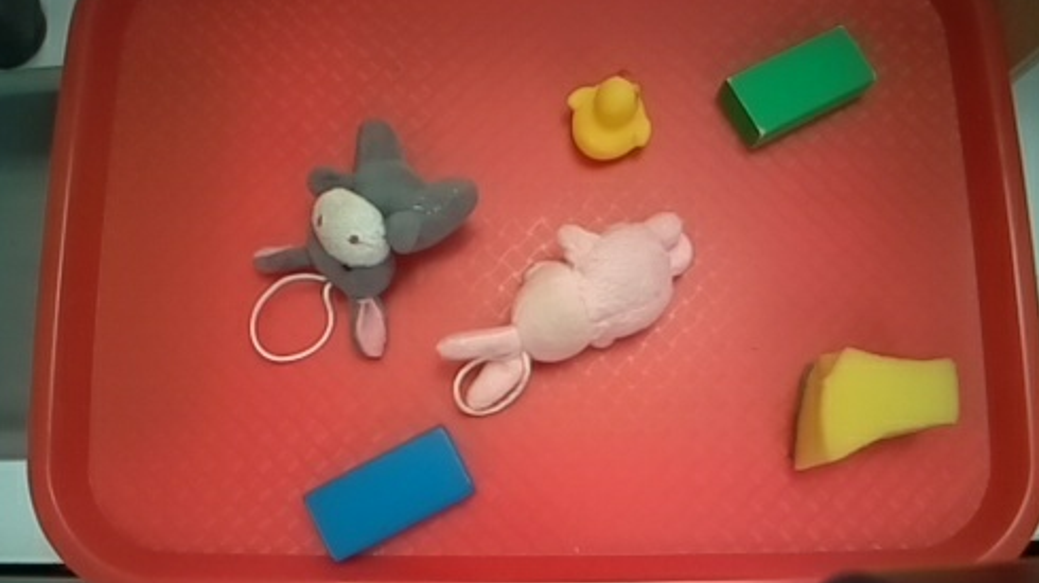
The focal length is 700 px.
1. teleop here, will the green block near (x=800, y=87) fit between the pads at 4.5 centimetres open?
Yep
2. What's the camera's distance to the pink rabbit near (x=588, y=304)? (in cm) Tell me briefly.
The z-distance from the camera to the pink rabbit near (x=588, y=304) is 25.4 centimetres.
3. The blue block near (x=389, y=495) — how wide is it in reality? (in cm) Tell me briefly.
The blue block near (x=389, y=495) has a width of 2.8 centimetres.
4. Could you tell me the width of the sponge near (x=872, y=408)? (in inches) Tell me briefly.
To grasp the sponge near (x=872, y=408), the gripper must open about 1.4 inches.
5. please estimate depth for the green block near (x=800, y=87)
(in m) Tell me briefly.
In camera coordinates, the green block near (x=800, y=87) has a depth of 0.281 metres.
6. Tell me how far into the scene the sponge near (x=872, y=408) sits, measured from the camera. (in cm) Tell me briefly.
From where the picture was taken, the sponge near (x=872, y=408) is about 25.8 centimetres away.
